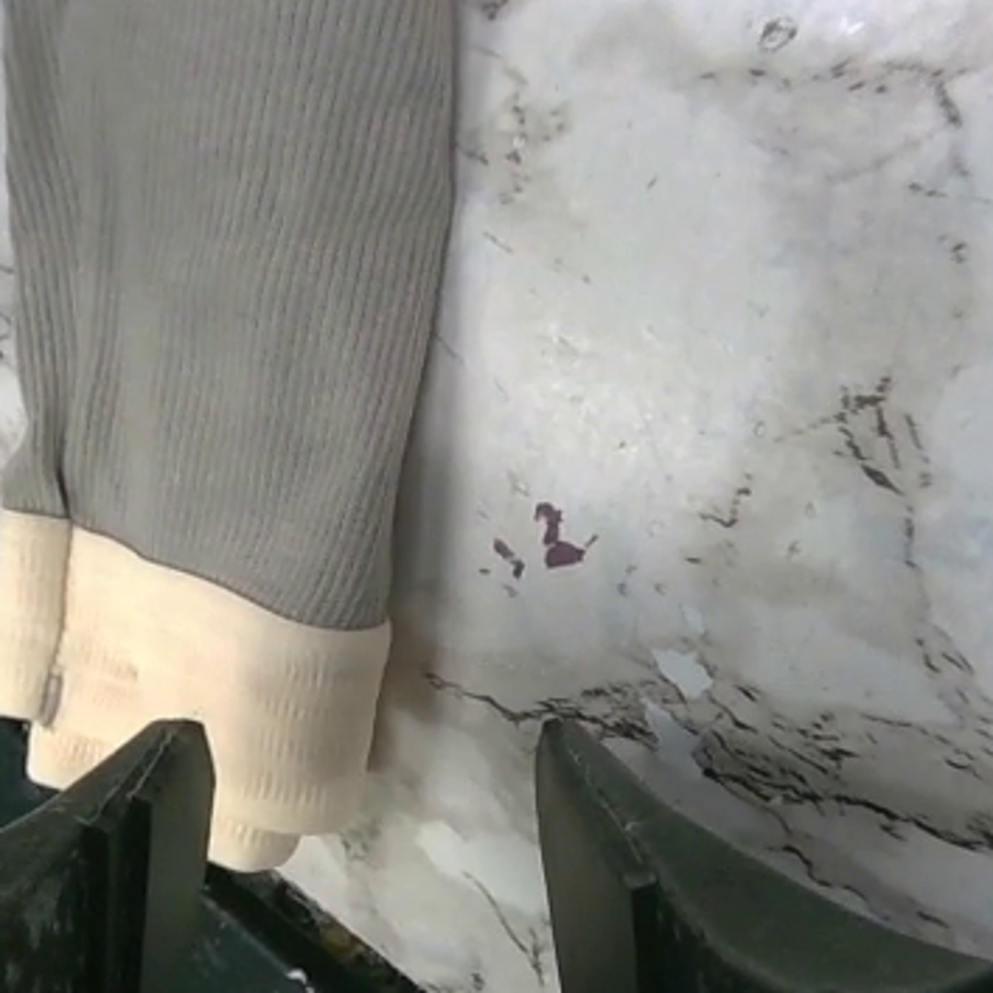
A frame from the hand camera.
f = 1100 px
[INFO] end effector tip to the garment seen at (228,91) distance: 9.1 cm
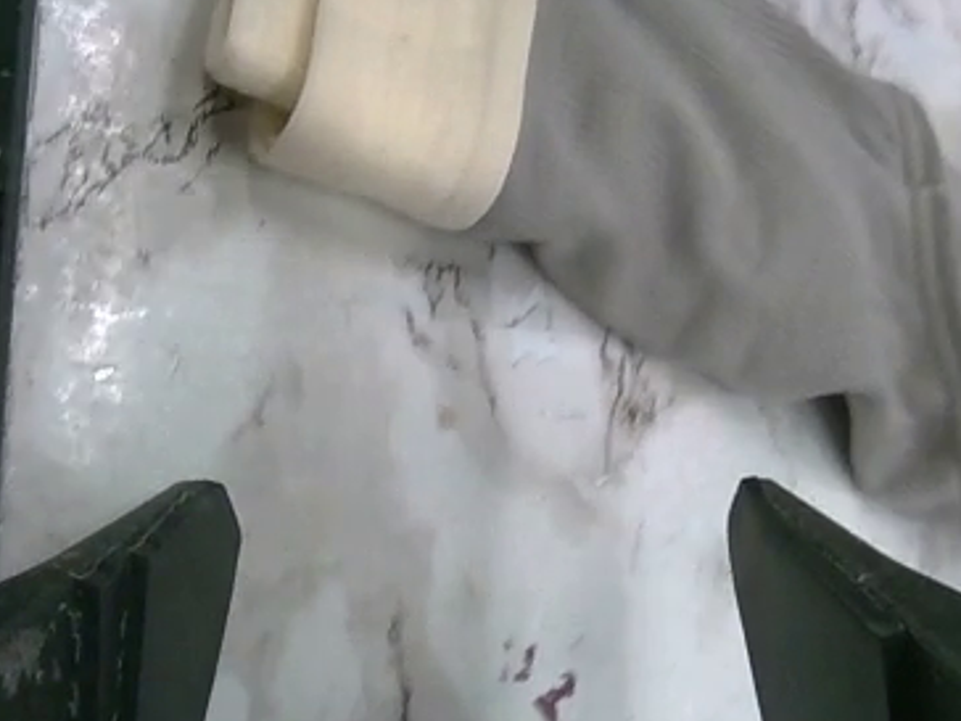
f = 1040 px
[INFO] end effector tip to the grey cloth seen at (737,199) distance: 8.3 cm
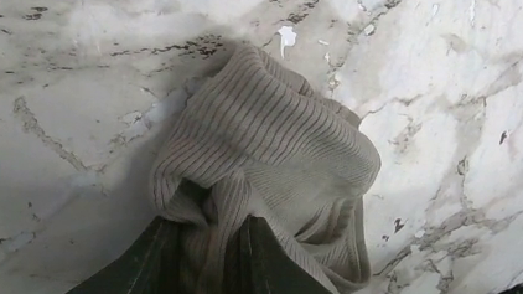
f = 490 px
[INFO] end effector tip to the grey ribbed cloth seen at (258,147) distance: 3.0 cm
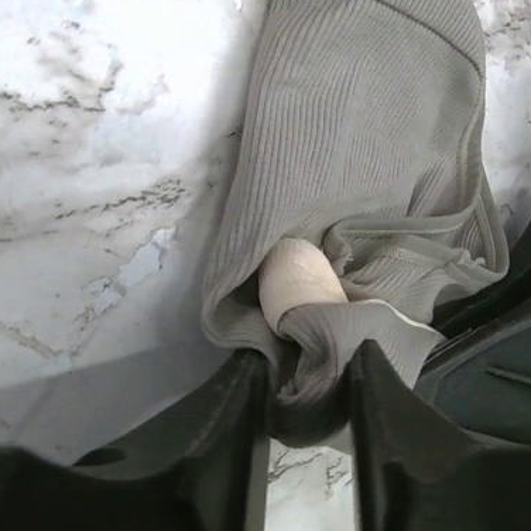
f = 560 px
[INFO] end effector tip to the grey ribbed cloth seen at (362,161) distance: 5.8 cm
